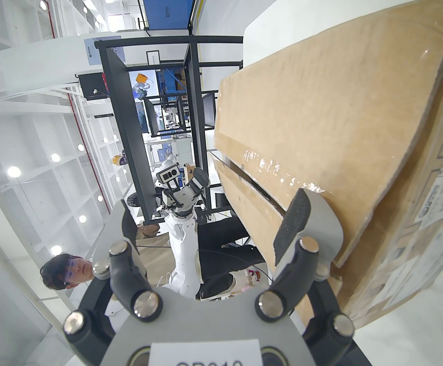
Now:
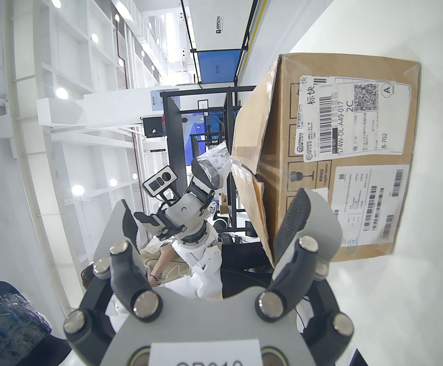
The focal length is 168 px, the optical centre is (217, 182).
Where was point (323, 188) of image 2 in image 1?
[413, 256]
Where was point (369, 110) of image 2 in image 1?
out of view
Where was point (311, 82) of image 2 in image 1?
out of view
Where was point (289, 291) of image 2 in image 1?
on the gripper
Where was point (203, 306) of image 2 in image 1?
on the gripper
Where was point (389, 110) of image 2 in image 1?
out of view
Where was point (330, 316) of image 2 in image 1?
on the gripper
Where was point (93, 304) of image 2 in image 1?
on the gripper
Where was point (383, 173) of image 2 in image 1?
out of view
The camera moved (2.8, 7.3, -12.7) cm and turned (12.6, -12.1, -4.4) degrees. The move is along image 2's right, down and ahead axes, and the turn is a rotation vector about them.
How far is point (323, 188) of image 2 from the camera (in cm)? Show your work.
Match in image 1: (413, 256)
Lens distortion: too large to triangulate
Depth by eye ~ 18.6 cm
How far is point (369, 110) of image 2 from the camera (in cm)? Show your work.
Match in image 1: out of view, so can't triangulate
Depth by eye ~ 16.4 cm
